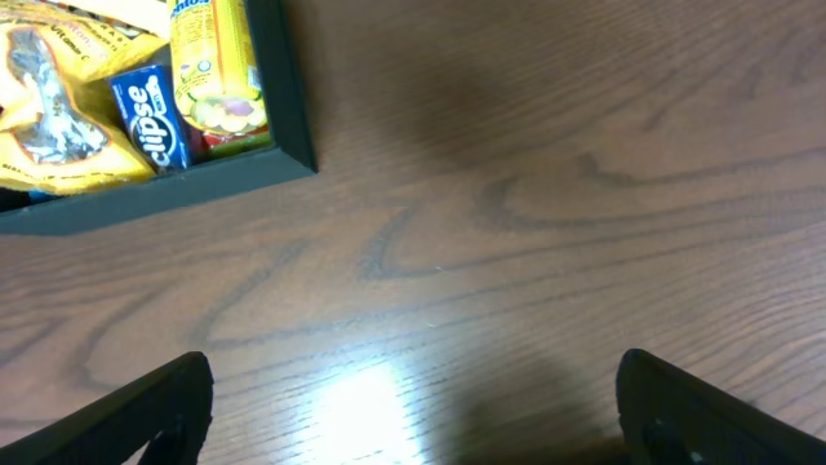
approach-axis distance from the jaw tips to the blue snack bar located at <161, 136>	193 mm.
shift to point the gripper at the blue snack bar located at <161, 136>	Left 159 mm and up 16 mm.
